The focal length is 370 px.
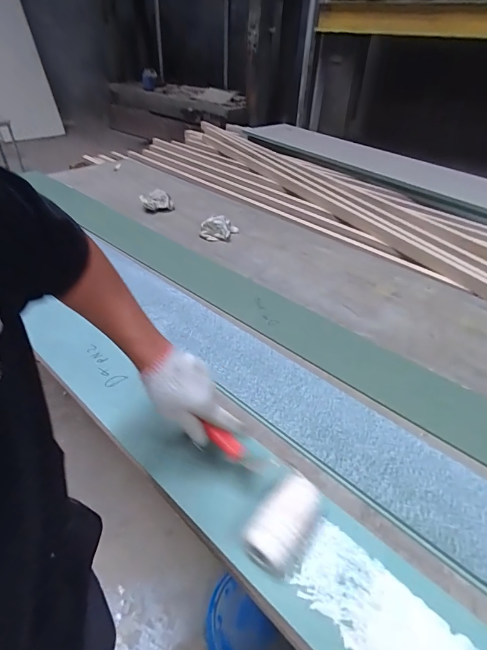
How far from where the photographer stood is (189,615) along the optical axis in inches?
41.31

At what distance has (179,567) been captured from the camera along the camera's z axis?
1126mm

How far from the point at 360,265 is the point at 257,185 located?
1059 mm

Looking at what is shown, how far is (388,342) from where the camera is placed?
86.5 cm

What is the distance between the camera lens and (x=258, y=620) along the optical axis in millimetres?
1007

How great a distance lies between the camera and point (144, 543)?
1.16 metres

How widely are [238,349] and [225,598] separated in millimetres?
768

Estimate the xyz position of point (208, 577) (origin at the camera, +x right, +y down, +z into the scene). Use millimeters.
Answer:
(-105, 748, 1102)

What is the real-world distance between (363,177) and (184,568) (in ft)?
6.81

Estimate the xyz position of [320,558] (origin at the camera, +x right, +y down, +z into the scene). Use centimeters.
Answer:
(9.9, 30.1, 47.9)

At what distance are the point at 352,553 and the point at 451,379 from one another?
1.491 ft

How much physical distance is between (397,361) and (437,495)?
0.31 metres

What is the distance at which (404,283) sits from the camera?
43.11 inches

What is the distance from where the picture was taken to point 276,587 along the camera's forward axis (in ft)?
1.48

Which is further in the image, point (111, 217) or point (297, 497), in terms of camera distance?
point (111, 217)

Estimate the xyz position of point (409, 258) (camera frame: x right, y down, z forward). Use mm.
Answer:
(625, -251, 1396)

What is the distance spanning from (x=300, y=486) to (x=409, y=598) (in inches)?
6.84

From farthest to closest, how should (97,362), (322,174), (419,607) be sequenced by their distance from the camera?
(322,174)
(97,362)
(419,607)

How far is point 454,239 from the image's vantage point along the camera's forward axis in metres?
1.45

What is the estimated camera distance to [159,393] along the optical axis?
19.34 inches

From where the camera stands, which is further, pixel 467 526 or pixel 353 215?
pixel 353 215

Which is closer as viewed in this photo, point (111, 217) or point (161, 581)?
point (161, 581)

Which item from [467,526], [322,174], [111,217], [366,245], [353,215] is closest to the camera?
[467,526]
